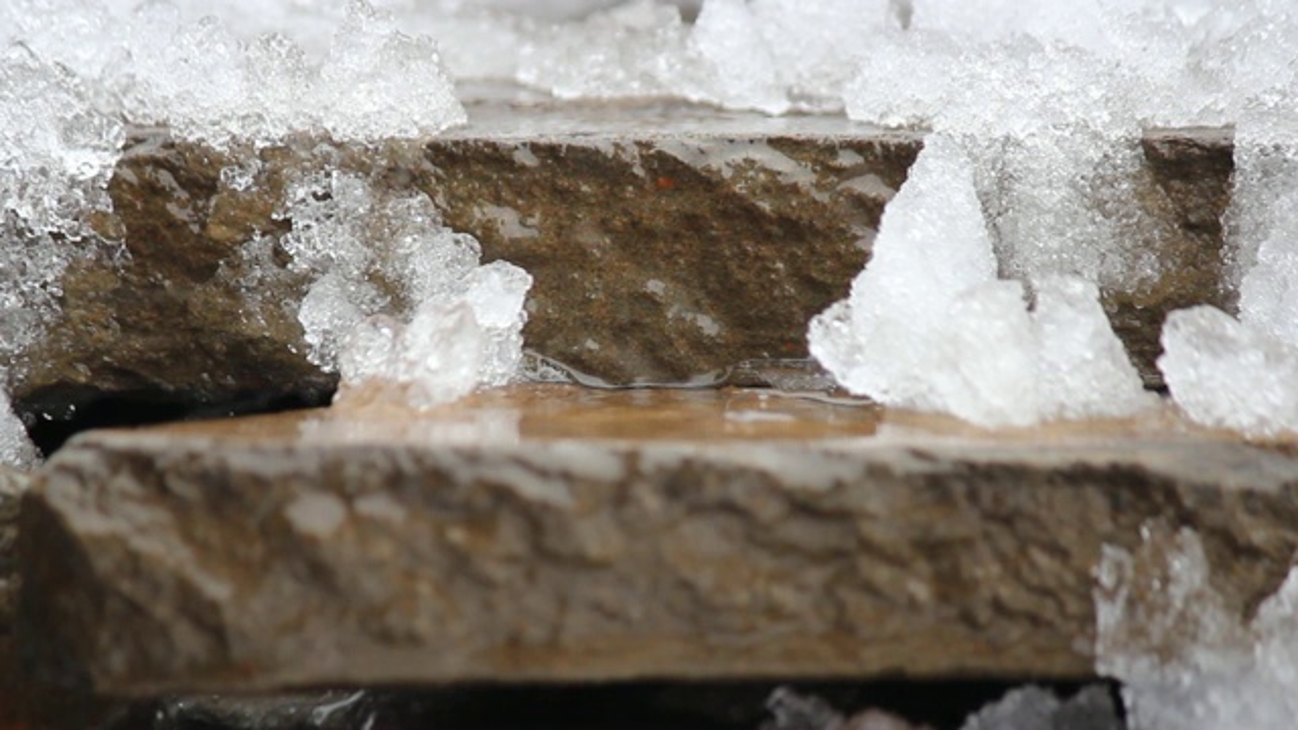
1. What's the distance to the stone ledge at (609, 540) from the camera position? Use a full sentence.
From the lens, the stone ledge at (609, 540) is about 26.0 in away.
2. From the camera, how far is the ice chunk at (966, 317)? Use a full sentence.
In camera coordinates, the ice chunk at (966, 317) has a depth of 28.6 in.
